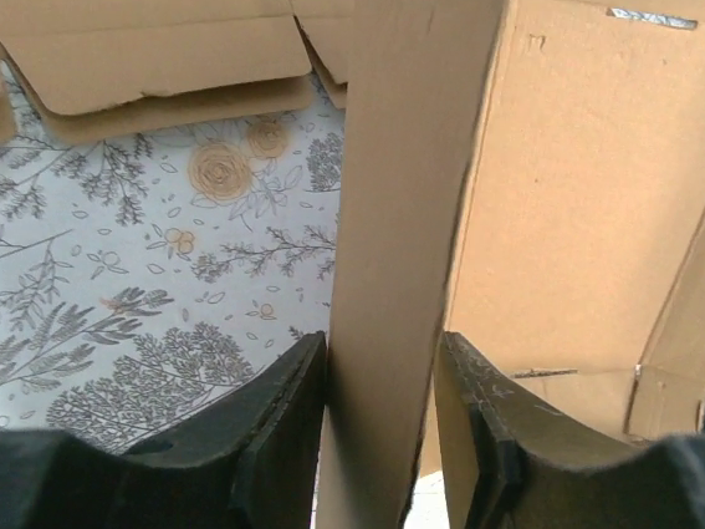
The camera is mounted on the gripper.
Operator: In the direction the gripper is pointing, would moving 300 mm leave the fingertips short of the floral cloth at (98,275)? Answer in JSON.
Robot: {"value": false}
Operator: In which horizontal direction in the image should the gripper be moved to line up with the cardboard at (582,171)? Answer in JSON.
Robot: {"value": "right"}
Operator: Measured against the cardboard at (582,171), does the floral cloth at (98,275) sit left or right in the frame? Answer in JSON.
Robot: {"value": "left"}
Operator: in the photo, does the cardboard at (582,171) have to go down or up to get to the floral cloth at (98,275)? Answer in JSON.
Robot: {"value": "down"}
